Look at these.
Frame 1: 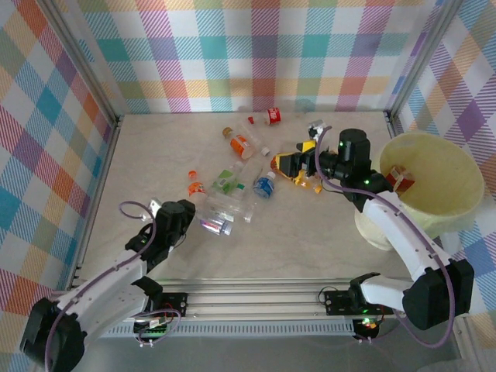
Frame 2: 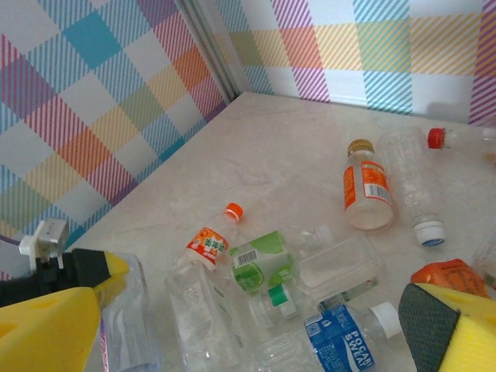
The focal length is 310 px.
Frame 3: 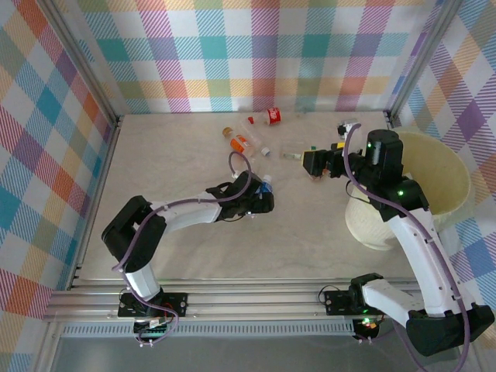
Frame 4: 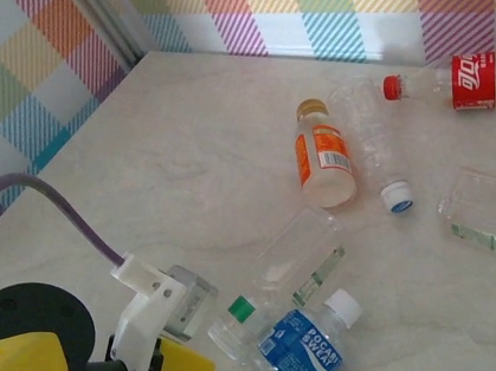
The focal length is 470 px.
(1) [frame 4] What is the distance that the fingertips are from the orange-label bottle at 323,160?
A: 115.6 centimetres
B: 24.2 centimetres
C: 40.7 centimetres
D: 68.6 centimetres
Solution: C
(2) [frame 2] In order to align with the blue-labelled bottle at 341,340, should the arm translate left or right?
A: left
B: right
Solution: B
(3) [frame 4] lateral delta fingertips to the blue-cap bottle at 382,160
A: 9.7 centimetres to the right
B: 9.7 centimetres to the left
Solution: A
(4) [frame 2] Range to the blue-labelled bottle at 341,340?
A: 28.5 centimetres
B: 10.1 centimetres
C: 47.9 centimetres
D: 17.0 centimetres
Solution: A
